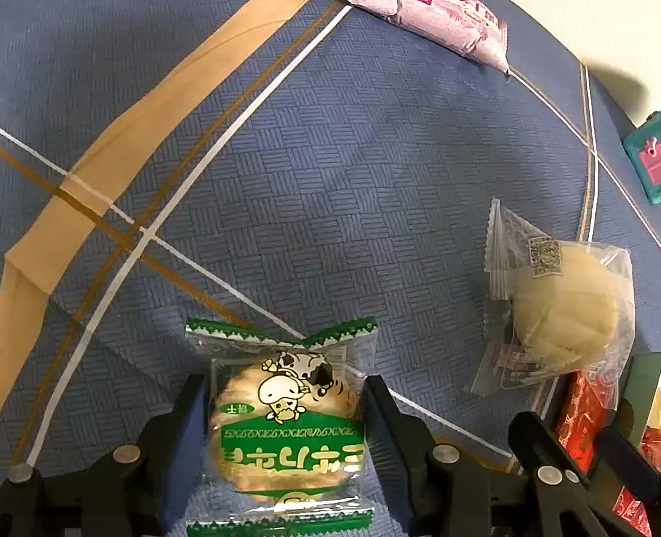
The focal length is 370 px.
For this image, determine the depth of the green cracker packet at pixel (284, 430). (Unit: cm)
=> 10.2
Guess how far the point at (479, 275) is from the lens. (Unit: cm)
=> 16.2
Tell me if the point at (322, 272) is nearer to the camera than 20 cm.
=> Yep.
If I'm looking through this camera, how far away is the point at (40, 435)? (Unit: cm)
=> 9.3
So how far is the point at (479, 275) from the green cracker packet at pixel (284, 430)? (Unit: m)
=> 0.112
